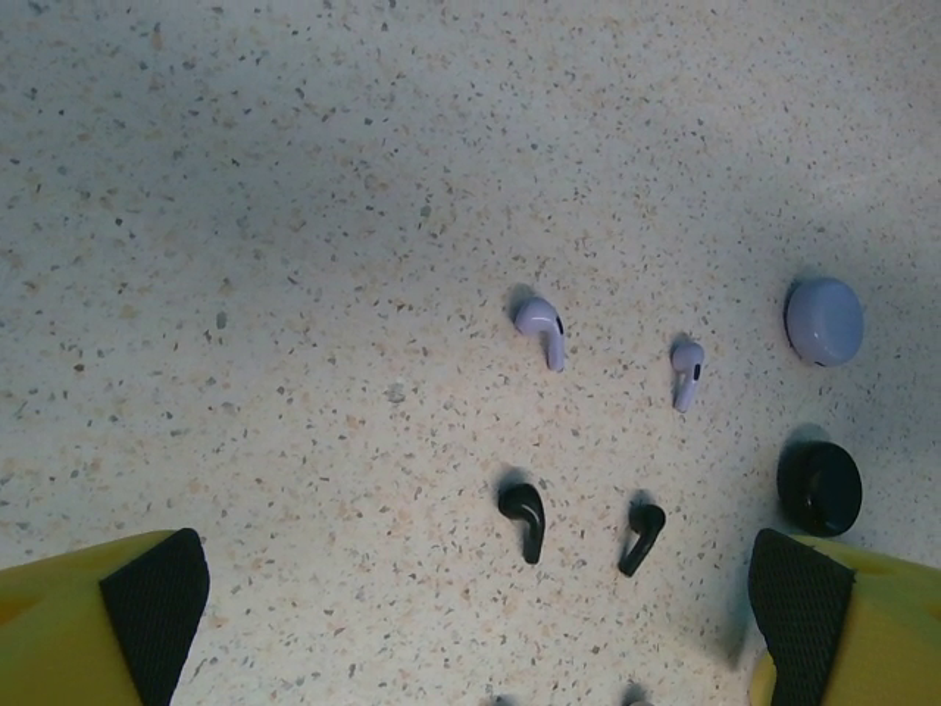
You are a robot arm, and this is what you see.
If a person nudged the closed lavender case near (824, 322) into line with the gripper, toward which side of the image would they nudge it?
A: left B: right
A
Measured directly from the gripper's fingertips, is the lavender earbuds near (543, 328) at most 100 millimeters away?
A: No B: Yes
A
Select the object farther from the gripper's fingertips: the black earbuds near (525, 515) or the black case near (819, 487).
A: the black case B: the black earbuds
A
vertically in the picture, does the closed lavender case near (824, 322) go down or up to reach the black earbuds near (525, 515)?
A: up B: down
B
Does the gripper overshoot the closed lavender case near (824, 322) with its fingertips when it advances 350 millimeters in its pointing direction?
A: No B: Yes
B
